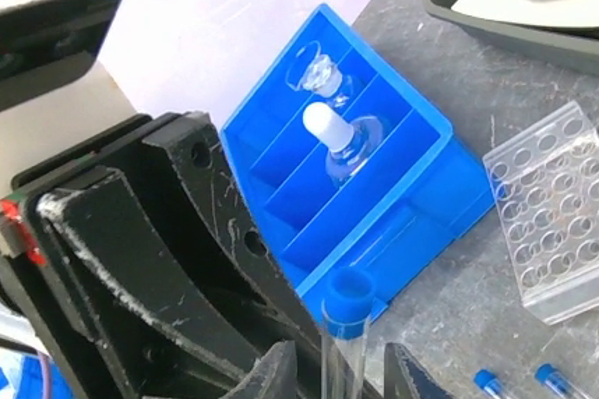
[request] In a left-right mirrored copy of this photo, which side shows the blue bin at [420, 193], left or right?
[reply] Left
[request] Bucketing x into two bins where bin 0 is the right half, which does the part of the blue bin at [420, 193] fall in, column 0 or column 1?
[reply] Column 0
